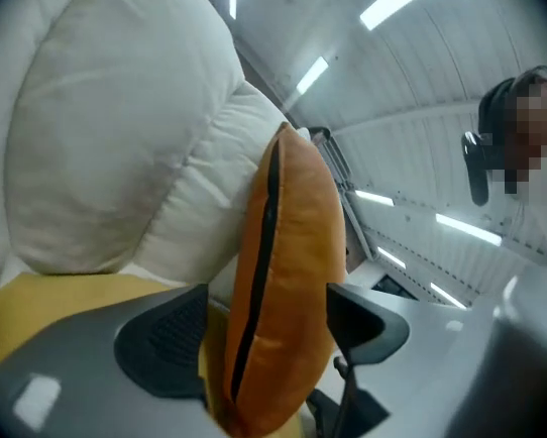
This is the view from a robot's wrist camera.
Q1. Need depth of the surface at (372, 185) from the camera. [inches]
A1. 114.7 in or so.

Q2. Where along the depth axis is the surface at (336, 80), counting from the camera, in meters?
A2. Somewhere near 1.742 m.

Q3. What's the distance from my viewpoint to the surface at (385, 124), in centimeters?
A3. The surface at (385, 124) sits about 176.6 cm away.

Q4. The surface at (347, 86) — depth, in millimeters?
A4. Approximately 1707 mm.

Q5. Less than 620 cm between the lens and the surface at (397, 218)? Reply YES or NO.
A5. YES

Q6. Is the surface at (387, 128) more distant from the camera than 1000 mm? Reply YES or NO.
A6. YES

